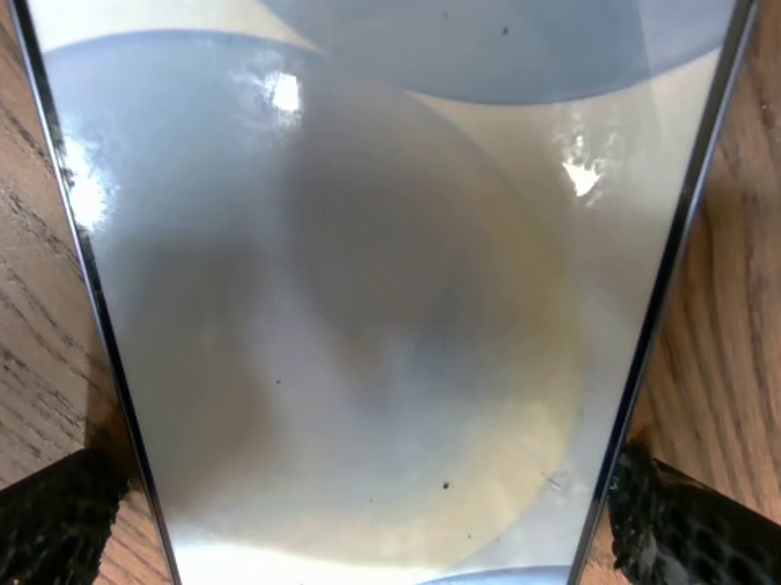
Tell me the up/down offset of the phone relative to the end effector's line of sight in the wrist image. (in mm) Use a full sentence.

The gripper's vertical error to the phone, expressed in its own frame, is 55 mm up.

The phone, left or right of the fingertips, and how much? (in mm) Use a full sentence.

The sideways correction needed to align the end effector with the phone is 2 mm to the right.

